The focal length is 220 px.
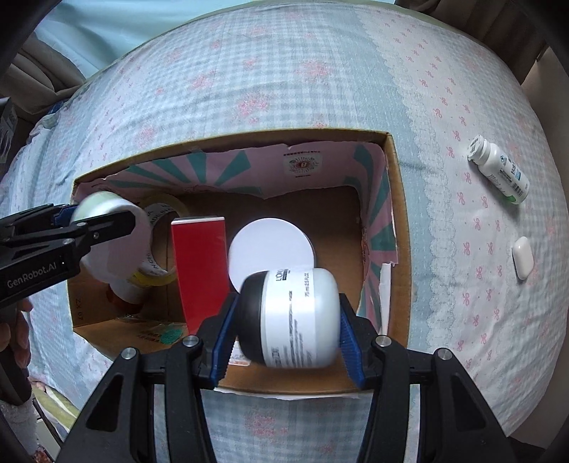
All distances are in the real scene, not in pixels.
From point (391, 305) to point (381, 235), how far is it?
49 millimetres

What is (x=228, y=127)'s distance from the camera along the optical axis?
231 millimetres

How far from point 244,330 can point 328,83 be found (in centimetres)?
28.5

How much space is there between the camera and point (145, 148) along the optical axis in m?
0.246

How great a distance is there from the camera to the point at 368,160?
0.143 m

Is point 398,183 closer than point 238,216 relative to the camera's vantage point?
Yes

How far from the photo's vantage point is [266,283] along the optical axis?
102mm

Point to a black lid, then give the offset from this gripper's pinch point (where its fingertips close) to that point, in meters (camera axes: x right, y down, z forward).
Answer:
[251, 318], offset (-0.016, -0.003, -0.035)

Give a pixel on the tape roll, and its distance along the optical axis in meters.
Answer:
(158, 246), 0.228 meters

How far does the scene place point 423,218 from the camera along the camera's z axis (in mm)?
201

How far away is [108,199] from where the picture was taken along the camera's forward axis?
0.388ft

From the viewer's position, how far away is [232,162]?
150 millimetres

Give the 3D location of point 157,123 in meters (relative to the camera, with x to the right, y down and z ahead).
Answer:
(-0.190, -0.179, 0.247)

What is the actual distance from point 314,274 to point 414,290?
0.159 m

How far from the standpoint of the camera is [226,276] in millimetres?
161

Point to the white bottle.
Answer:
(500, 169)

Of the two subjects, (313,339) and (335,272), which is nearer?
(313,339)

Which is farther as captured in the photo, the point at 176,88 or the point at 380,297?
the point at 176,88

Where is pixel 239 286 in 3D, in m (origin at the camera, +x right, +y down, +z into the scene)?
(-0.034, 0.032, 0.160)

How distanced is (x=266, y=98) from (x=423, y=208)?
0.745ft
